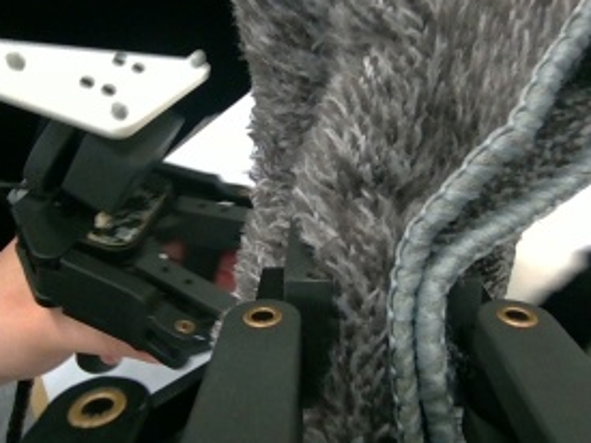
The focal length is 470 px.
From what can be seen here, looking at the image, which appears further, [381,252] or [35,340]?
[35,340]

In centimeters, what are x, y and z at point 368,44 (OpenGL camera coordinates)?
(1.4, 3.3, -8.6)

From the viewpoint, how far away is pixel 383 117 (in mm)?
84

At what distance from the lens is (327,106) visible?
0.300ft

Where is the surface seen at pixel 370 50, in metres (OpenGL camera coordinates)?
(0.014, 0.032, -0.086)

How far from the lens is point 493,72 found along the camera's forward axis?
0.263 feet

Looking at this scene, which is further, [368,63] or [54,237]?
[54,237]

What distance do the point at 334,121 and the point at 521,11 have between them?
37 millimetres

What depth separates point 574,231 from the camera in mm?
279

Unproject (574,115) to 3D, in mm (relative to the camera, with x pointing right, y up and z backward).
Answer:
(47, 18, -75)

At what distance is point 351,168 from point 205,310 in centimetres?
10.4

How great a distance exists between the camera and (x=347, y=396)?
81 millimetres

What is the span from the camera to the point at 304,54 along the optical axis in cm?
9.5

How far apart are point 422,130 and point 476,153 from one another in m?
0.012

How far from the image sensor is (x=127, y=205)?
0.192 m

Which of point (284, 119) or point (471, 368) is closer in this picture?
point (471, 368)

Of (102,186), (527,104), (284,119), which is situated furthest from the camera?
(102,186)

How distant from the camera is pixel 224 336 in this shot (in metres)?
0.069

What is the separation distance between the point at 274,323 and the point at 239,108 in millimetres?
431

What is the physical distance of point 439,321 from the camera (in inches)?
2.98

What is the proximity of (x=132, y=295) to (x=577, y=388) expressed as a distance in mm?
140

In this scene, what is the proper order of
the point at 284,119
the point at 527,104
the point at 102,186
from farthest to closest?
the point at 102,186
the point at 284,119
the point at 527,104

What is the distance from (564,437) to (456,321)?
3.2 centimetres
